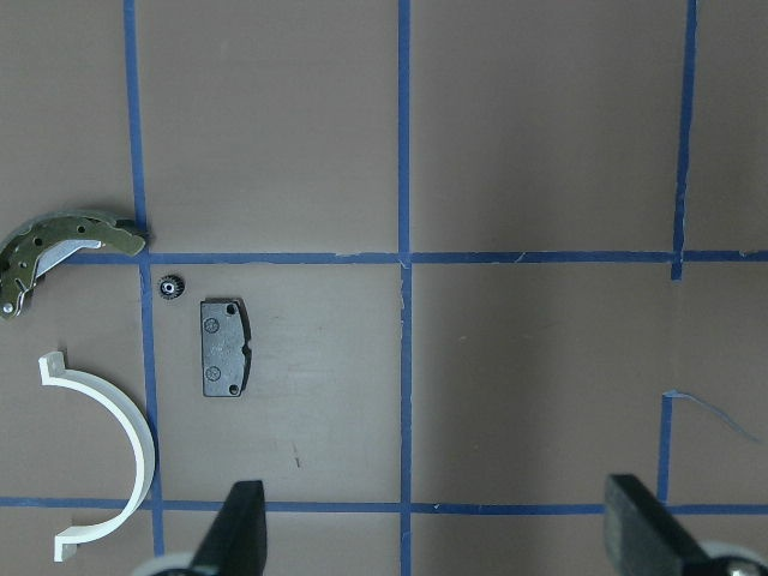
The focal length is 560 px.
1. Based on the wrist camera, what up or down move of the end effector aligns it with the small black bearing gear at x=172, y=285? No need to be exact. Answer in a sentence.
For the arm to point straight at the small black bearing gear at x=172, y=285, its up/down shift in the gripper's own frame is 2cm up.
2. How far do I need to slide sideways to line up with the small black bearing gear at x=172, y=285? No need to be exact. Answer in a sentence.
The lateral offset of the small black bearing gear at x=172, y=285 from the gripper fingertips is 21cm to the left.
3. I need the approach-axis distance from the fingertips to the small black bearing gear at x=172, y=285. No need to be exact. Answer in a sentence.
Measured along the approach axis, the fingertips are short of the small black bearing gear at x=172, y=285 by 35cm.
